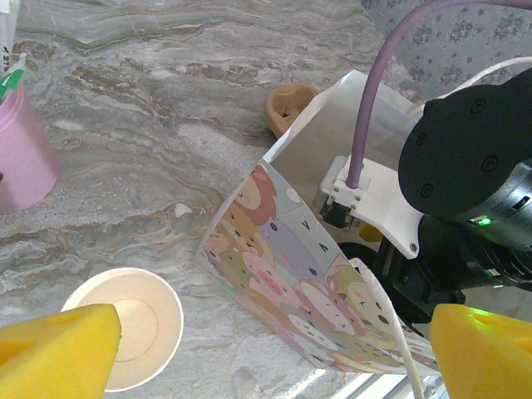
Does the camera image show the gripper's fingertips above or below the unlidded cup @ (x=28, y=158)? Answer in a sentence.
In the camera image, the gripper's fingertips are below the unlidded cup @ (x=28, y=158).

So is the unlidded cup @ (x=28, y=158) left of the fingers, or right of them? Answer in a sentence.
In the photo, the unlidded cup @ (x=28, y=158) is found to the left of the gripper.

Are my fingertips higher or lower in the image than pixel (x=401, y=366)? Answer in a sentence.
The fingertips are higher in the image.

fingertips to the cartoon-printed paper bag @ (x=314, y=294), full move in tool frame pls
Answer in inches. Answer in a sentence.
In the end effector's own frame, reaching the cartoon-printed paper bag @ (x=314, y=294) takes a move of 1.2 inches right, 3.7 inches down and 4.6 inches forward.

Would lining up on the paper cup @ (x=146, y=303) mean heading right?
no

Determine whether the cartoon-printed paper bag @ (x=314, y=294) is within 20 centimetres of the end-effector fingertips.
yes

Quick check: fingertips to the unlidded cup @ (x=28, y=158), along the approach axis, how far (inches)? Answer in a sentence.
The fingertips would draw level with the unlidded cup @ (x=28, y=158) after a forward move of 8.8 inches.

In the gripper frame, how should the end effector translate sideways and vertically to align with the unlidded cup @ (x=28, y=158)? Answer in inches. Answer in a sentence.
Aligning the claw with the unlidded cup @ (x=28, y=158) in the gripper frame takes 9.2 inches left and 1.0 inches down.

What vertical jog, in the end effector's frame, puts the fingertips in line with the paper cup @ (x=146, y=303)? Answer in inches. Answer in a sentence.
The gripper's vertical error to the paper cup @ (x=146, y=303), expressed in its own frame, is 7.0 inches down.

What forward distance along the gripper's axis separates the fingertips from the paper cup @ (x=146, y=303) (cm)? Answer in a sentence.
Along the tool axis, the paper cup @ (x=146, y=303) sits beyond the tool tip by 19.4 centimetres.

